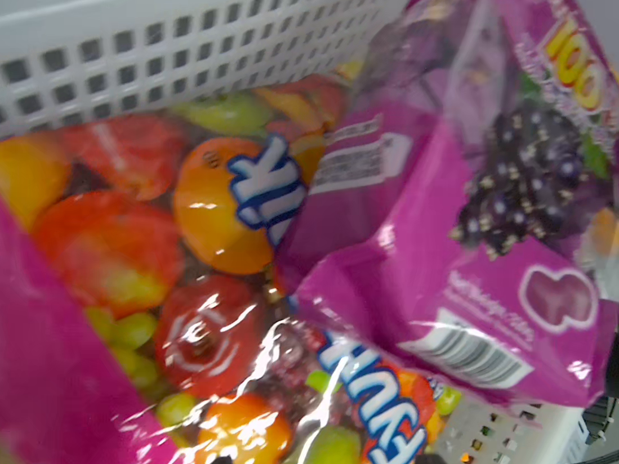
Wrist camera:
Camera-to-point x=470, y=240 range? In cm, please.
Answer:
I'd say 12.1 cm.
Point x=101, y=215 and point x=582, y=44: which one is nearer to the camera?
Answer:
Point x=101, y=215 is nearer.
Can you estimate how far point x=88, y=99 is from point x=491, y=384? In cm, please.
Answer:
Looks like 17.3 cm.
